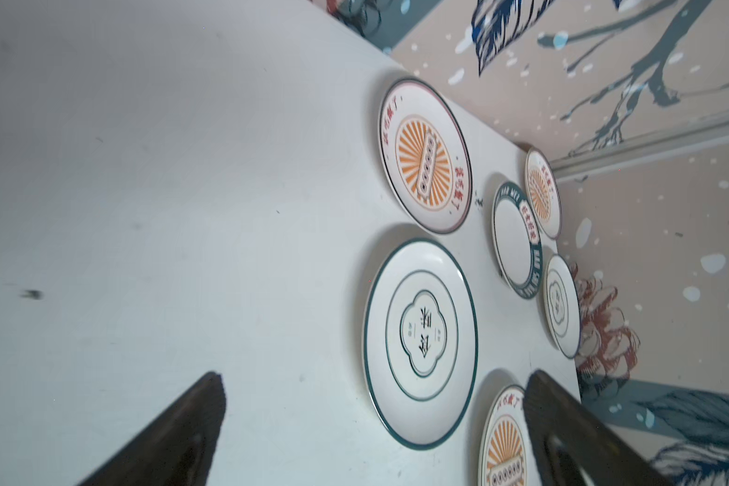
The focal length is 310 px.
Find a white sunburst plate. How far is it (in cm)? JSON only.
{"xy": [426, 160], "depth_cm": 38.8}
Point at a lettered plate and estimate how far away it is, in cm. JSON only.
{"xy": [419, 331], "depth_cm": 32.5}
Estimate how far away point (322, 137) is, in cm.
28.6
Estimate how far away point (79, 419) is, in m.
0.15
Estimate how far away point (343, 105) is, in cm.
31.3
